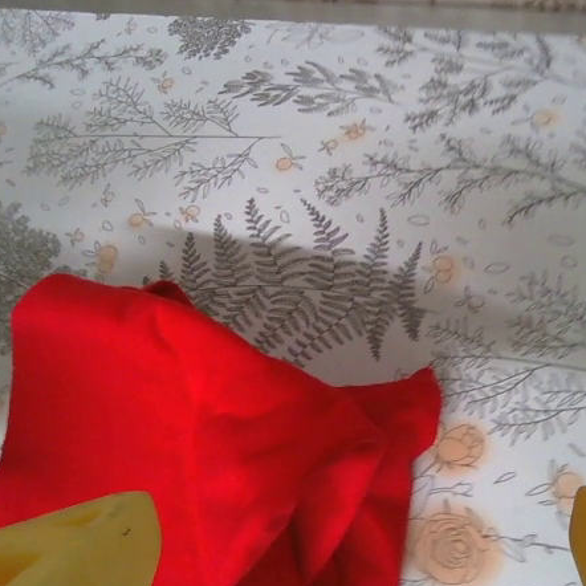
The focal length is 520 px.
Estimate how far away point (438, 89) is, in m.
0.279
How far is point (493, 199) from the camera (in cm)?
25.1
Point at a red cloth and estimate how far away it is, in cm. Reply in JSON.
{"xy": [273, 469], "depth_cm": 15.0}
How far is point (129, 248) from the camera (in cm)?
28.2
